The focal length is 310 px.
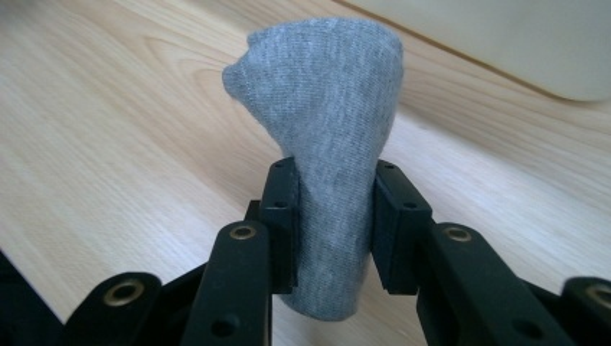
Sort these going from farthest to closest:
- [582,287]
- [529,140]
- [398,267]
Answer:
1. [529,140]
2. [398,267]
3. [582,287]

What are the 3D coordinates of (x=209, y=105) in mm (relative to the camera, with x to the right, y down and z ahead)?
(-53, -37, 173)

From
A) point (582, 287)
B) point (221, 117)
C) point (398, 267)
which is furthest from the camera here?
point (221, 117)

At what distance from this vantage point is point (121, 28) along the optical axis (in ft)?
0.658

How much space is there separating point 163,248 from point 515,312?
5.76 inches

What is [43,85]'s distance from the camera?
195 millimetres

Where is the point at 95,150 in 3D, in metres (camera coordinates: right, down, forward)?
(-0.118, -0.012, 0.175)

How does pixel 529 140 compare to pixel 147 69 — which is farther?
pixel 147 69

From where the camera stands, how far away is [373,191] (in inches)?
3.61

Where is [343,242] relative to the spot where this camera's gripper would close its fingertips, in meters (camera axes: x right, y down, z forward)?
(0.002, 0.013, -0.024)

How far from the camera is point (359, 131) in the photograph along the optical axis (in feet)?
0.285

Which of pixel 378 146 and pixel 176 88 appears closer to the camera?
pixel 378 146

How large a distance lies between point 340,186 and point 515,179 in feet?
0.320

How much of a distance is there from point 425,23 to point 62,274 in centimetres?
21.9

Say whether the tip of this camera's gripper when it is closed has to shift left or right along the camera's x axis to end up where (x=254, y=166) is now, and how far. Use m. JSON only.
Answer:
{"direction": "left", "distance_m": 0.034}

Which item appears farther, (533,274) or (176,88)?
(176,88)

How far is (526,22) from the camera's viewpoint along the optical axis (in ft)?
0.395

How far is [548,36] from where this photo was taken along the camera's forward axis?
0.120 m

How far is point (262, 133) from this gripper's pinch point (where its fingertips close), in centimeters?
6.5

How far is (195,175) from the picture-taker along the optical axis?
16.2 centimetres

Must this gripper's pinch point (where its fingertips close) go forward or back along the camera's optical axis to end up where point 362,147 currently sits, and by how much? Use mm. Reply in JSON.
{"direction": "back", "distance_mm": 25}

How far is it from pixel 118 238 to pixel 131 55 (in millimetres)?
112

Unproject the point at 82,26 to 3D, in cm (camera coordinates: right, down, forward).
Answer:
(-14.7, -9.7, 20.6)

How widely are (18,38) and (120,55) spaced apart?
0.273ft

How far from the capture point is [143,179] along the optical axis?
0.542 feet

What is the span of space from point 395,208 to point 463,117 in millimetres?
100

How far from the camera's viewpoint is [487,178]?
14.0 cm
